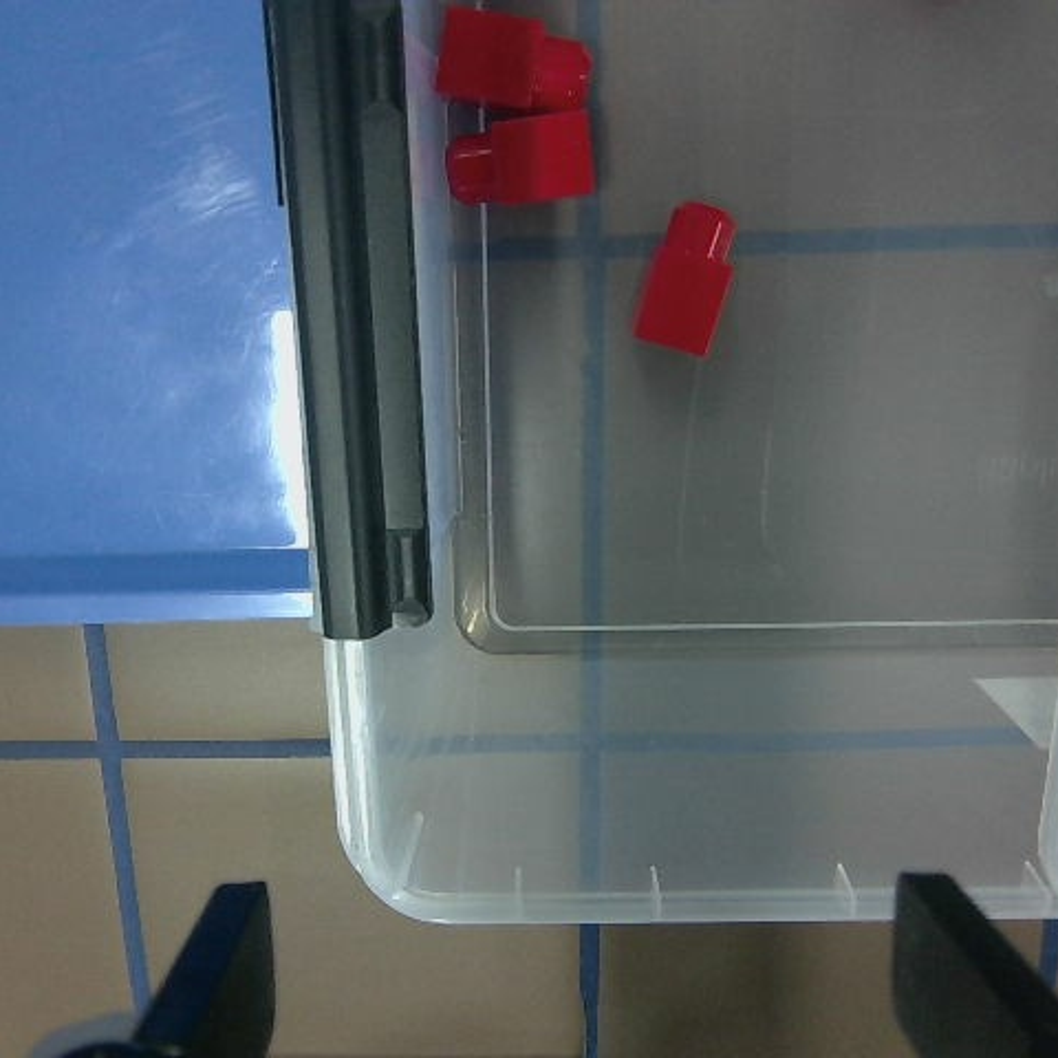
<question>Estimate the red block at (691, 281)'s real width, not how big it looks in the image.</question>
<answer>Roughly 30 mm</answer>
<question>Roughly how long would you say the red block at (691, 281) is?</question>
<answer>Roughly 55 mm</answer>
